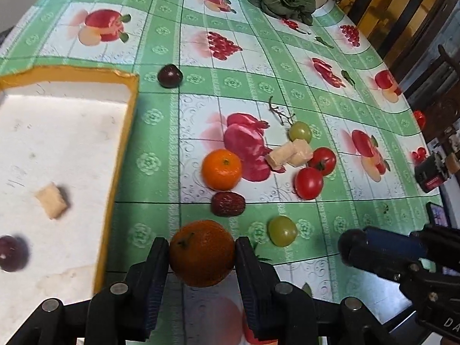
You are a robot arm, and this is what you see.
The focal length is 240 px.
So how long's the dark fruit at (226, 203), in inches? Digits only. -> 1.2
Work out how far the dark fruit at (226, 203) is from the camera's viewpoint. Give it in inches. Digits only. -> 7.5
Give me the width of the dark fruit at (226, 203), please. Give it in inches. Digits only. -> 0.8
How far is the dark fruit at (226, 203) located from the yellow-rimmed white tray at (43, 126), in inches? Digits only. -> 7.9
